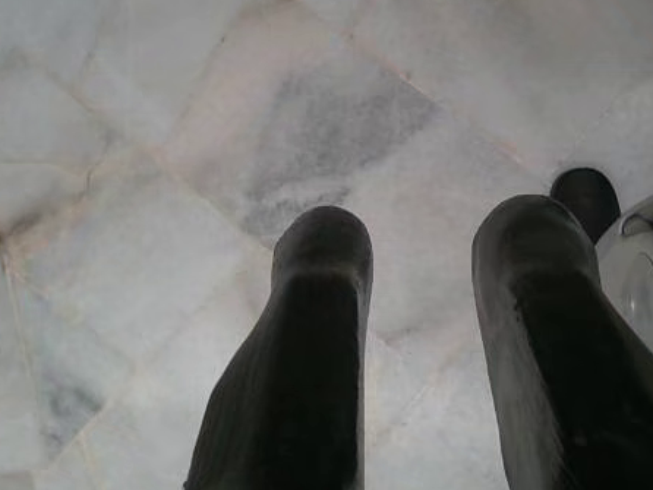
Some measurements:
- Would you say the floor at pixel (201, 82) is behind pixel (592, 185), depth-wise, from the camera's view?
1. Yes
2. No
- 1. Yes
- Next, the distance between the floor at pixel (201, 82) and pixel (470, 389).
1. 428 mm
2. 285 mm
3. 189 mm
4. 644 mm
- 1. 428 mm
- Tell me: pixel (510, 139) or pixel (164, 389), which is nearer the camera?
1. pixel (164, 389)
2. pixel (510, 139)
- 2. pixel (510, 139)
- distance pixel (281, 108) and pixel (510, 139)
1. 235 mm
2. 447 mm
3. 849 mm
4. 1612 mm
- 1. 235 mm
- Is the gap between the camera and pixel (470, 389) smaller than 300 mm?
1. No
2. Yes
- 1. No
